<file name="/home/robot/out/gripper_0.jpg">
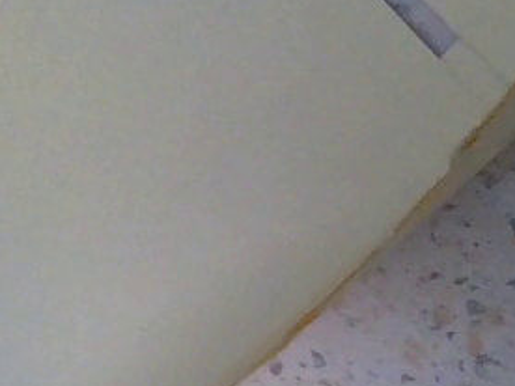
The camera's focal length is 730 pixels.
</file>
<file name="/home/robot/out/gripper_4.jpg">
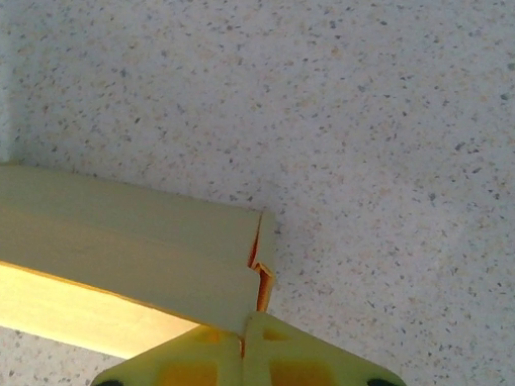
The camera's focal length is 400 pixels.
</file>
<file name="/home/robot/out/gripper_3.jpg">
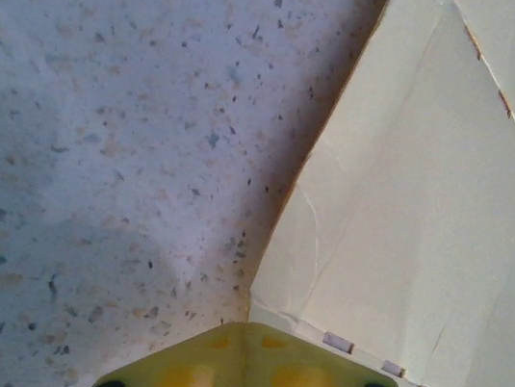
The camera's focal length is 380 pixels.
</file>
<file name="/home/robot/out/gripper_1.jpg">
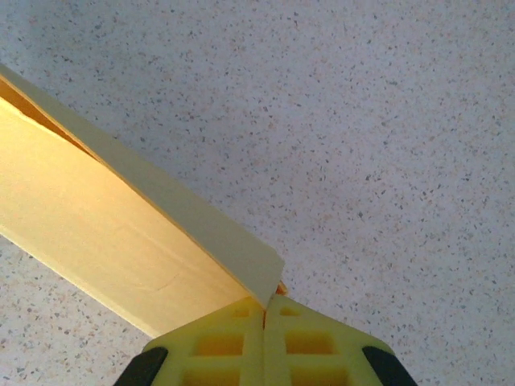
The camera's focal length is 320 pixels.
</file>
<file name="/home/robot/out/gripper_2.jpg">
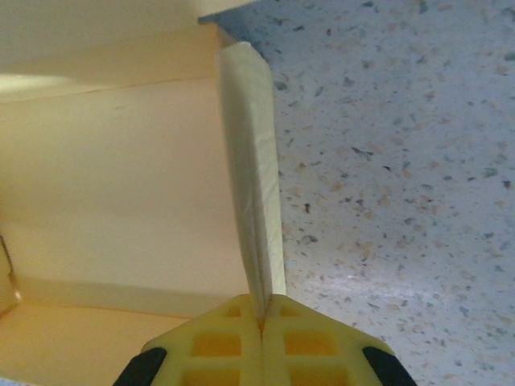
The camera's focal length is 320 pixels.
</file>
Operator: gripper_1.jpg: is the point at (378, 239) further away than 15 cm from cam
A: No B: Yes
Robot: B: Yes
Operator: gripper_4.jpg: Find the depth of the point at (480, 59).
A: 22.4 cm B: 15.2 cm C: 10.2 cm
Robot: A: 22.4 cm
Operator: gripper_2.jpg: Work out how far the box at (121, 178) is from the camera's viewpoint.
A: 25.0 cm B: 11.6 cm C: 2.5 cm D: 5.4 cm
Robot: B: 11.6 cm
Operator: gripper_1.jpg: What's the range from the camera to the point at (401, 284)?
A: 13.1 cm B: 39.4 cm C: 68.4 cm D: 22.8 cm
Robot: D: 22.8 cm
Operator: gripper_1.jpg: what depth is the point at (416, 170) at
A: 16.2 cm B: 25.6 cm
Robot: B: 25.6 cm
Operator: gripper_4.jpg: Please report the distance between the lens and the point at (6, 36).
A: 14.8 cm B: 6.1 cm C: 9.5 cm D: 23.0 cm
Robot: D: 23.0 cm
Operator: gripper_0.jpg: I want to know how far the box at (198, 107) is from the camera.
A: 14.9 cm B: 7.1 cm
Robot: A: 14.9 cm
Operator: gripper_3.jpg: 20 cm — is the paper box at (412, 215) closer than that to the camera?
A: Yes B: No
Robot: A: Yes
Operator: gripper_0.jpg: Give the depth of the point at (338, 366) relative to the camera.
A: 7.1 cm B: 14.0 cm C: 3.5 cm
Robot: B: 14.0 cm
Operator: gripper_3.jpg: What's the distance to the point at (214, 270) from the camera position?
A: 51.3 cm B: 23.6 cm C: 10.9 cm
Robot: C: 10.9 cm
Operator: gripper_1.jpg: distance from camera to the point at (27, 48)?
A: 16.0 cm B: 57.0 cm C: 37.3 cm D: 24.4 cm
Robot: D: 24.4 cm
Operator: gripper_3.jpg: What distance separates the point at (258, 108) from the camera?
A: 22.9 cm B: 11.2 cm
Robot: B: 11.2 cm
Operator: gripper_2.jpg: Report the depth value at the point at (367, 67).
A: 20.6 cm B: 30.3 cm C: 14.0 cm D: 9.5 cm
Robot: D: 9.5 cm
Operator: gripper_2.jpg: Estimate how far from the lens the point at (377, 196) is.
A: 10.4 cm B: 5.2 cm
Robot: A: 10.4 cm
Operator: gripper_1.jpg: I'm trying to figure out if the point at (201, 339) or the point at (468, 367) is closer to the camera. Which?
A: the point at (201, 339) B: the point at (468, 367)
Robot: A: the point at (201, 339)
